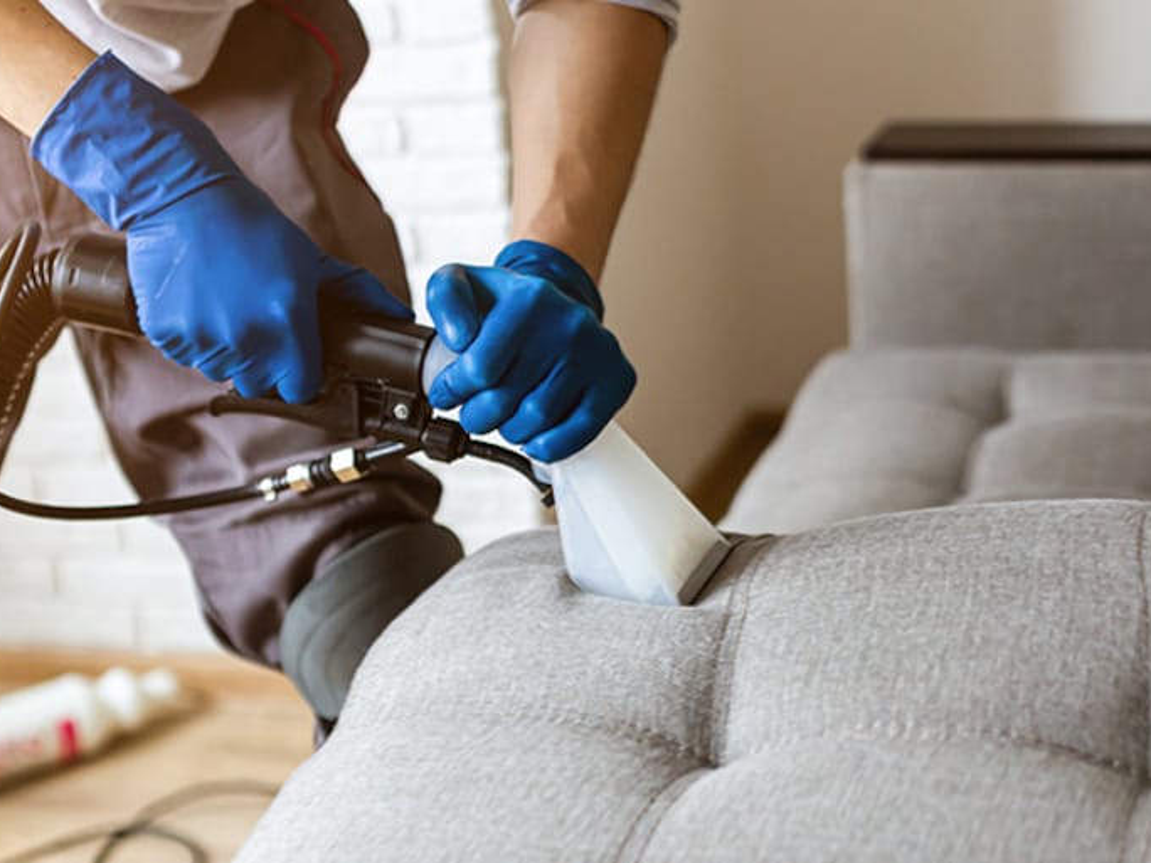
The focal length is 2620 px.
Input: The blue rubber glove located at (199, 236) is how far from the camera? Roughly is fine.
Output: 1.4 m.
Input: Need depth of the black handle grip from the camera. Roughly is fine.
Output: 1.4 m.
